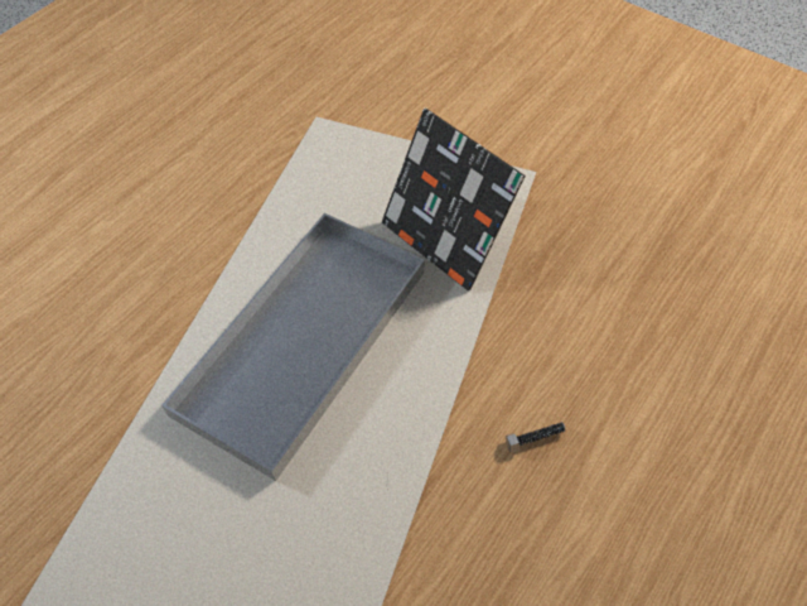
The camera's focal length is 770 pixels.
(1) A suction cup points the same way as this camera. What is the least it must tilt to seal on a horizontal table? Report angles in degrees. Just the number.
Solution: 34
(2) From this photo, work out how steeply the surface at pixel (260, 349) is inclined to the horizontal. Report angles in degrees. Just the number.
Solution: 0
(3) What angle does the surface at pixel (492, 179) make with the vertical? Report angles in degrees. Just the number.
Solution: 28
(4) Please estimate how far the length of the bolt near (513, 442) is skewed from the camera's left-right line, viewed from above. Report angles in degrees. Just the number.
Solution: 18
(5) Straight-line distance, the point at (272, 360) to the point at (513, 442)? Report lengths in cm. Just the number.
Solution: 20
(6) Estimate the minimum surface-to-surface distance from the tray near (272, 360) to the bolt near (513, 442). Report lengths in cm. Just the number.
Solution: 13
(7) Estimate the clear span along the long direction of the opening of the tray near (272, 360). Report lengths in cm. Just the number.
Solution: 21
